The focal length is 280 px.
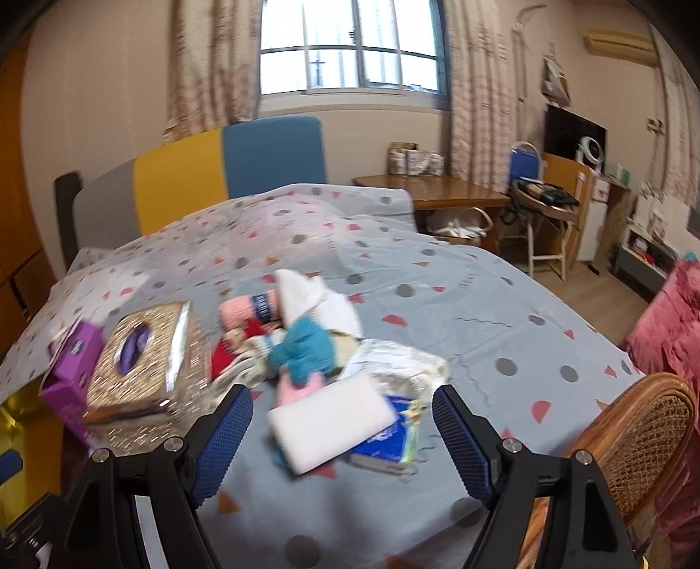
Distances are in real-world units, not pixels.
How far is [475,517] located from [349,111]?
4.838 ft

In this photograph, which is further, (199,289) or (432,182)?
(432,182)

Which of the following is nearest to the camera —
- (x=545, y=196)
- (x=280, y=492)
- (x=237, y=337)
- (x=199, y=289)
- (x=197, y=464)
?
(x=197, y=464)

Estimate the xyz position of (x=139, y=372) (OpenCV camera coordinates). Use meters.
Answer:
(-0.192, 0.075, 0.191)

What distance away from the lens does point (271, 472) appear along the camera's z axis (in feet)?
0.69

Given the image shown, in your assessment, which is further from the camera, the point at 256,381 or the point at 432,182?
the point at 432,182

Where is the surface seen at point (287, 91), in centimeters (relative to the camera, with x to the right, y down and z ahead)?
(-29.1, -95.0, 109.9)

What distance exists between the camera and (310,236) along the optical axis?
1.932 feet

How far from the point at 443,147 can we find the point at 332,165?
647 millimetres

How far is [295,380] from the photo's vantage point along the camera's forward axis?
243 mm

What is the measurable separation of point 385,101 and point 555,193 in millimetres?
1064

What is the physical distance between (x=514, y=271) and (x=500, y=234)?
51.08 inches

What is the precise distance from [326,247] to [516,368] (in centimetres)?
40.9

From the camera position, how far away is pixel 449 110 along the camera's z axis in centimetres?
133.3

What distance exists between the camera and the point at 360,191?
33.08 inches

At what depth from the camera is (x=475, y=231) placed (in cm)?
104.7

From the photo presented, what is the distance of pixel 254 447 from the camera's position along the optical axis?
0.23m

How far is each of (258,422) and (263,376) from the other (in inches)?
2.34

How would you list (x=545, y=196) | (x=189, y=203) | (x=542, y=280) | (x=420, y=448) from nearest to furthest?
(x=420, y=448)
(x=189, y=203)
(x=545, y=196)
(x=542, y=280)

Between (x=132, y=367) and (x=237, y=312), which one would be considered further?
(x=237, y=312)

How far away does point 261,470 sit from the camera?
21.3 centimetres

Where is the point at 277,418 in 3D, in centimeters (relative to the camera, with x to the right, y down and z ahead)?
(-5.8, 10.7, 20.0)

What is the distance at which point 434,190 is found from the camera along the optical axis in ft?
3.49
